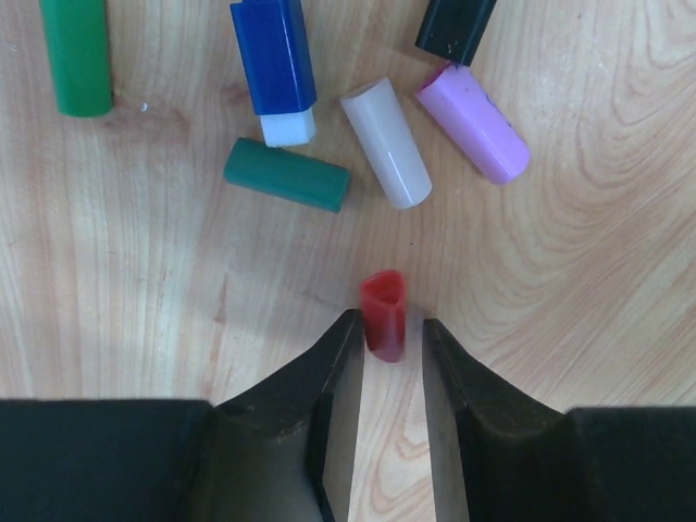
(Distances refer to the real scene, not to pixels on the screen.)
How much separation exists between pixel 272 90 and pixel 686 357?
14.7 centimetres

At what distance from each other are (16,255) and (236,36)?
108mm

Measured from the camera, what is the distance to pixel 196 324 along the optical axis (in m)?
0.166

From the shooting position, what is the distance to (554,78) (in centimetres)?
10.6

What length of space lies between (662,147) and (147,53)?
5.09 inches

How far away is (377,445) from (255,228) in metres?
0.102

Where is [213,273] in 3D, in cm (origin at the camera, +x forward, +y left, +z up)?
(15.3, 4.2, -0.4)

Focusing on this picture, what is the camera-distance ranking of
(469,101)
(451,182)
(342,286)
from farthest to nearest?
(342,286)
(451,182)
(469,101)

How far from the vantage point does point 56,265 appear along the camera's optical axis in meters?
0.163

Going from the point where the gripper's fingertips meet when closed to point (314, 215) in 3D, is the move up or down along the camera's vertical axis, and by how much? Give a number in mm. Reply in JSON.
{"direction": "up", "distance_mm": 33}

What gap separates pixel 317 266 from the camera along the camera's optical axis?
145 millimetres

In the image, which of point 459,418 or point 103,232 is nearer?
point 459,418

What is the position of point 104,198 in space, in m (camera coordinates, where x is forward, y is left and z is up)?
(0.145, 0.071, 0.018)

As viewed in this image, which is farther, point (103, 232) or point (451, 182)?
point (103, 232)

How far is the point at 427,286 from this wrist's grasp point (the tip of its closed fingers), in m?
0.017

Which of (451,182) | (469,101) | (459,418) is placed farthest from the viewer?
(451,182)

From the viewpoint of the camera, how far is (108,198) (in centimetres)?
14.5

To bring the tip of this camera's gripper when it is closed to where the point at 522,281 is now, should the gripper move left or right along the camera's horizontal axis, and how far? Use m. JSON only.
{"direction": "right", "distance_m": 0.038}

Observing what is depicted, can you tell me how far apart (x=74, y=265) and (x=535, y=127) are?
0.148m

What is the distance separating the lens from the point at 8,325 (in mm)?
182

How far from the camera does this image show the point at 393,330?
0.452 ft

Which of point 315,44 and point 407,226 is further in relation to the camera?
point 407,226

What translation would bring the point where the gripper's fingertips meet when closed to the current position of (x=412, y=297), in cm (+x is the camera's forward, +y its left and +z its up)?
(-0.3, -0.6, 0.9)

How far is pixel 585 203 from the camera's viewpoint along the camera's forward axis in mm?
120

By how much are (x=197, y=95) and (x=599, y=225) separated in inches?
4.40

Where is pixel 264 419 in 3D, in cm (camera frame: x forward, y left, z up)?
(7.1, 1.2, -2.3)

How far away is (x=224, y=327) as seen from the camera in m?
0.165
